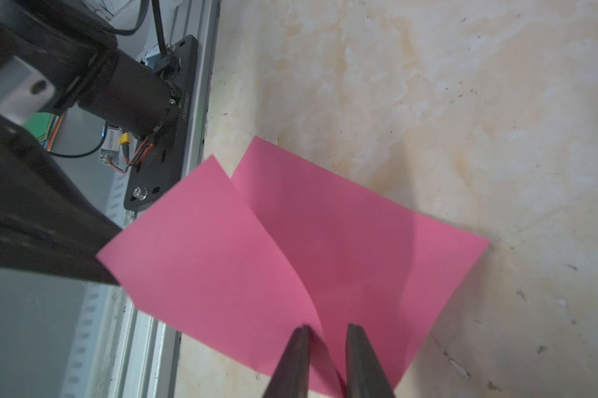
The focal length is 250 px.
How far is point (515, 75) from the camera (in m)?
0.14
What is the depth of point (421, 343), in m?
0.12
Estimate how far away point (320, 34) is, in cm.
21.7
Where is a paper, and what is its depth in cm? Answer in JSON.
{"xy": [377, 267], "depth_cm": 13.5}
